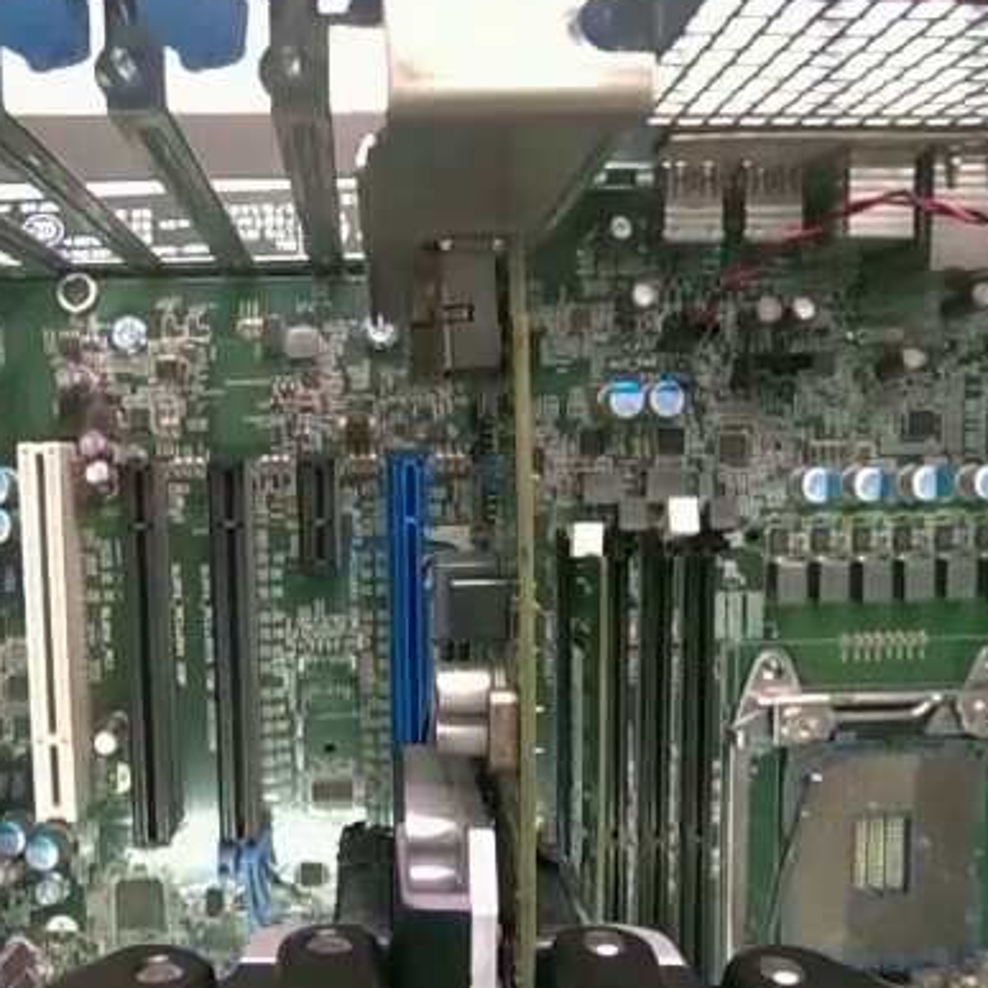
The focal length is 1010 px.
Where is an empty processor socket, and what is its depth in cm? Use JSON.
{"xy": [876, 841], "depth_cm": 24.6}
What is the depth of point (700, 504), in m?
0.239
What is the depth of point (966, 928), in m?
0.248
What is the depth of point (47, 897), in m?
0.240
